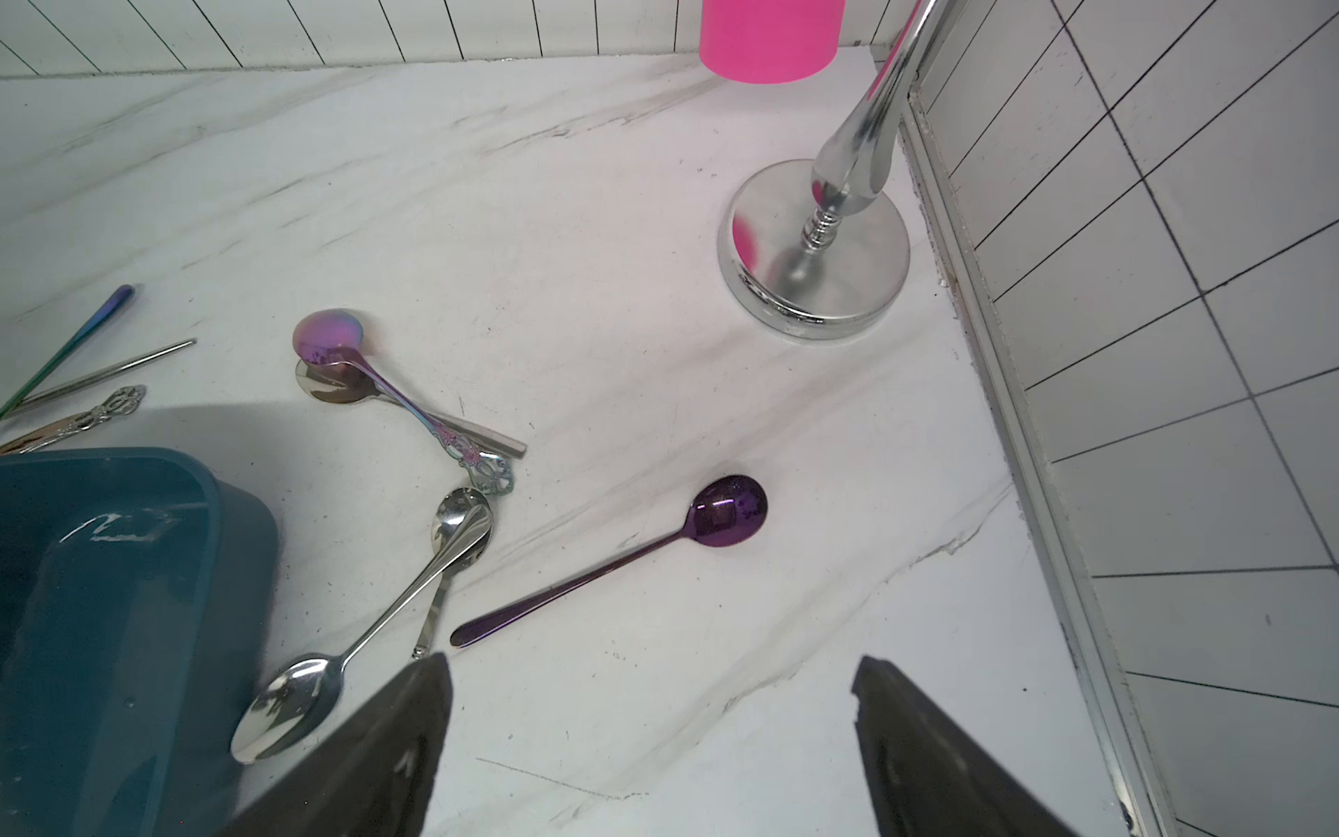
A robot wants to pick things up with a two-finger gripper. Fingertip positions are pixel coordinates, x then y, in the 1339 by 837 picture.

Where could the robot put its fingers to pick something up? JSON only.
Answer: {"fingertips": [[716, 465], [725, 564]]}

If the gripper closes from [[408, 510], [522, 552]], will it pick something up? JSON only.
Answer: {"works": true}

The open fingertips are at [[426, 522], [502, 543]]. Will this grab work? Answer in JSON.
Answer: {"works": true}

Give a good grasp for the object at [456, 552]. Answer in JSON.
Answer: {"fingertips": [[422, 525], [505, 545]]}

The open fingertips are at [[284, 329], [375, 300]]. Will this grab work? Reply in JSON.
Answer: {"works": false, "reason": "slips"}

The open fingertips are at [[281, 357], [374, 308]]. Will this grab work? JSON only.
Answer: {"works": true}

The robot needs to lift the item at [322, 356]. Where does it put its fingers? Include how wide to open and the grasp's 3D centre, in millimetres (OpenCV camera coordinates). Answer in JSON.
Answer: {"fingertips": [[281, 366], [390, 352]], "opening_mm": 76, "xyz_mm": [-226, -40, 337]}

